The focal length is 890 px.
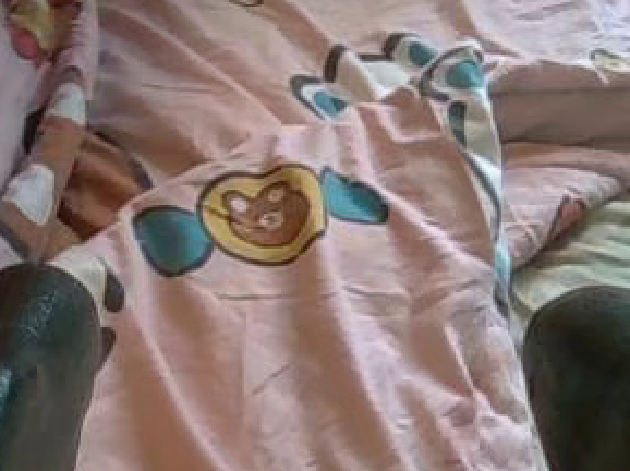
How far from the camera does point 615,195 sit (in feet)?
2.12

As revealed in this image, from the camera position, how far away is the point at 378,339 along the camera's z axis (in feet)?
1.42

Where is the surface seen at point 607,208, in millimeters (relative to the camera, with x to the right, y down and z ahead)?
(207, -19, 642)

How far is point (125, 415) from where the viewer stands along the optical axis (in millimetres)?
369

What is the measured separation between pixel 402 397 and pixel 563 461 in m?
0.33

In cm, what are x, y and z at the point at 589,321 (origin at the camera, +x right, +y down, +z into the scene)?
(2.9, 0.9, 9.4)

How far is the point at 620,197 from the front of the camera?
25.73 inches

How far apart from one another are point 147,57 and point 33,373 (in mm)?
573

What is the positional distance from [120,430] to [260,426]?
0.06m

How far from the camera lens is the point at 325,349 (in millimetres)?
419

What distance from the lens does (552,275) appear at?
1.899ft

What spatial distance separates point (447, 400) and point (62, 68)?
34.0 centimetres

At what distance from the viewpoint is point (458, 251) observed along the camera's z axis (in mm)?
482

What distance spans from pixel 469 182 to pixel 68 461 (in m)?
0.44

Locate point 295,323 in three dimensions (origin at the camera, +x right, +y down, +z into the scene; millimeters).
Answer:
(-11, 44, 426)

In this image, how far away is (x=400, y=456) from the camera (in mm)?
394

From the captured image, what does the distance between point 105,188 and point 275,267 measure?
13.3cm

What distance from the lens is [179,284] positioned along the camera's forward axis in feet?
1.41
